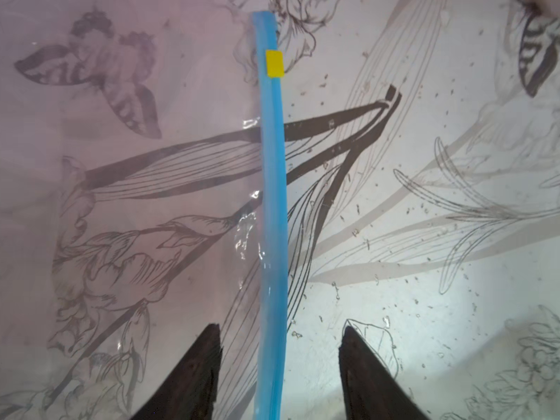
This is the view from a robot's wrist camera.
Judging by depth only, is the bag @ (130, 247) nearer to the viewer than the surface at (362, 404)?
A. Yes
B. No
B.
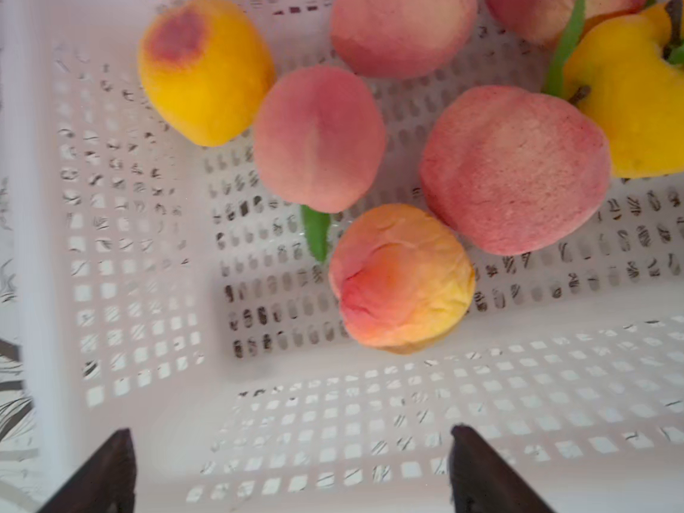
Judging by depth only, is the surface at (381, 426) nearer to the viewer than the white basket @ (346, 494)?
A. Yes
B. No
B.
